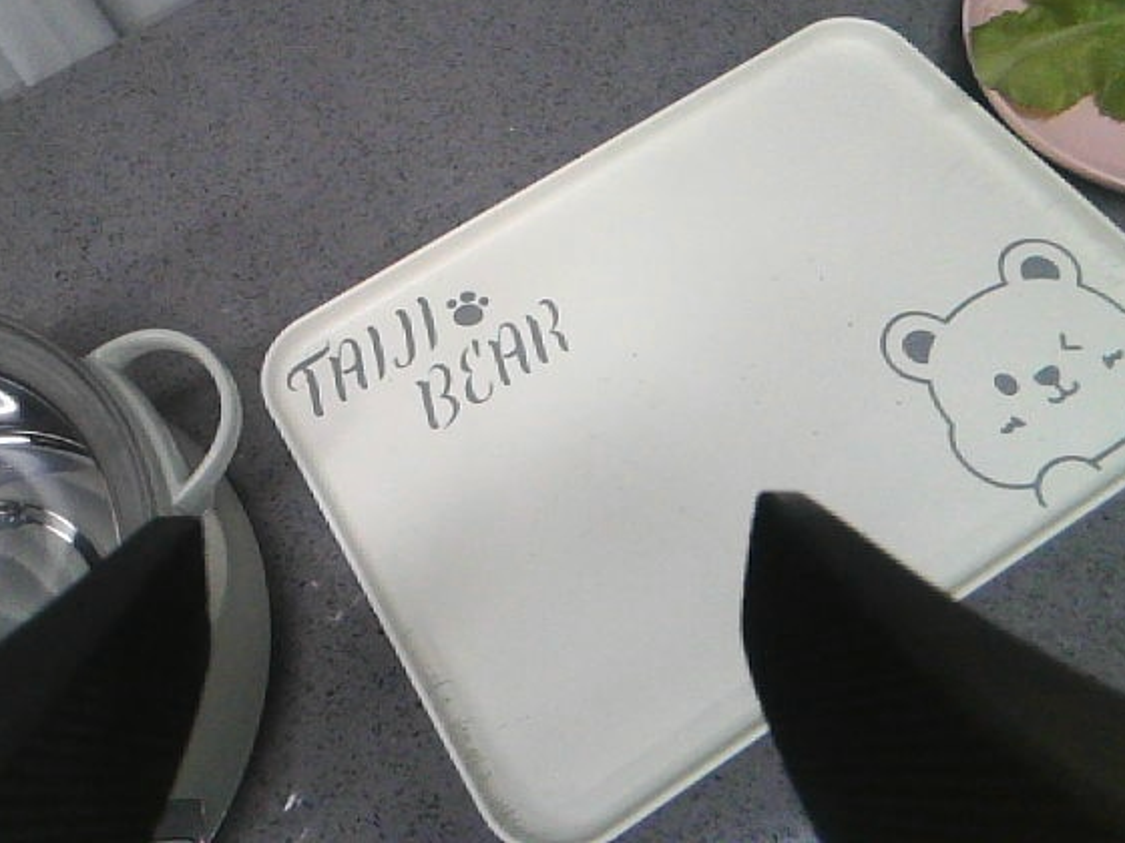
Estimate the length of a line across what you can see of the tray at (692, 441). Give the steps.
Actual span ≈ 37.6 cm
Endpoints: (383, 620), (1093, 211)
Span in pixels = √((1093 − 383)² + (620 − 211)²) = 819 px
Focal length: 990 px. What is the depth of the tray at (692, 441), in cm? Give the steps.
Depth = focal length × actual span ÷ span in pixels = 990 × 37.6 ÷ 819 = 45.5 cm
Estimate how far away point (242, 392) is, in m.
0.495
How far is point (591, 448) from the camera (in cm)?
45.6
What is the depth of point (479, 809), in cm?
39.6
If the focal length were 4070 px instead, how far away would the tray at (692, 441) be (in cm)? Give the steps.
Depth = focal length × actual span ÷ span in pixels = 4070 × 37.6 ÷ 819 = 186.9 cm
